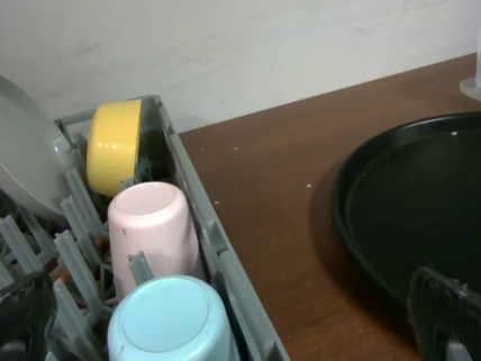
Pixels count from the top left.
How far laterally do the gripper fingers have to travel to be aligned with the pink cup? Answer in cm. Tell me briefly. -> 5.5 cm left.
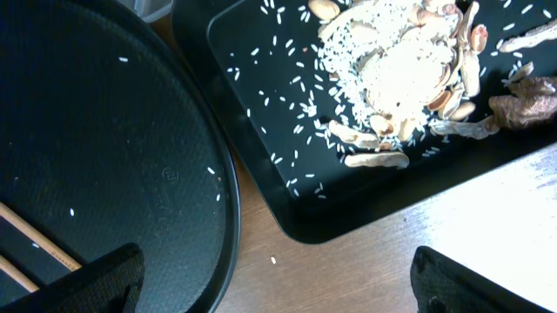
How far laterally do the gripper fingers have to travel to be aligned with the black rectangular tray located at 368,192? Answer in cm. Tell me briefly. -> 7.2 cm right.
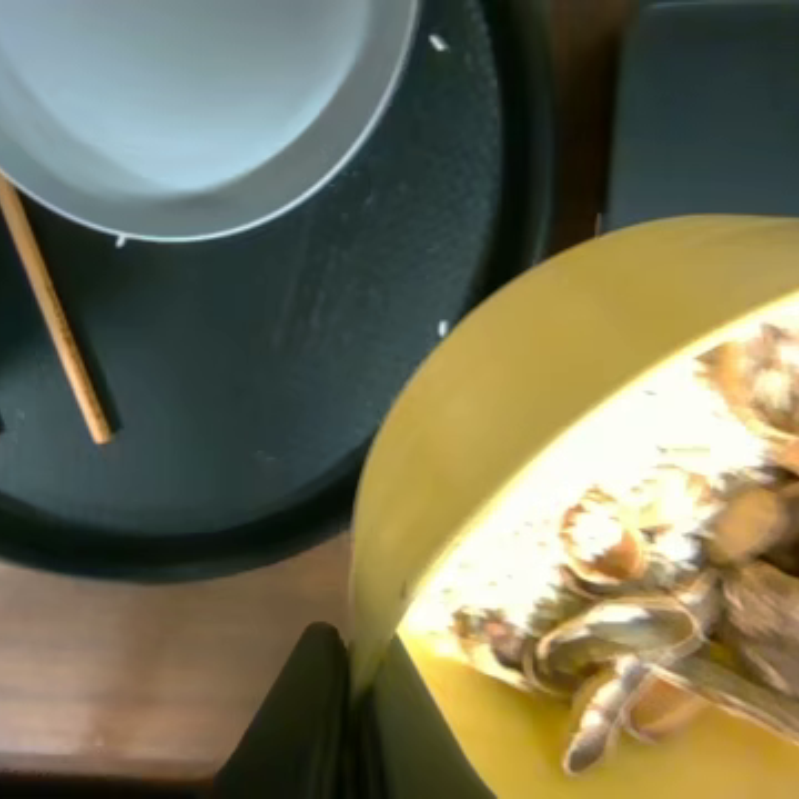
How far laterally do the gripper fingers have to travel to be aligned with the grey-white plate located at 169,114? Answer in cm. Tell me briefly. -> 7.1 cm left.
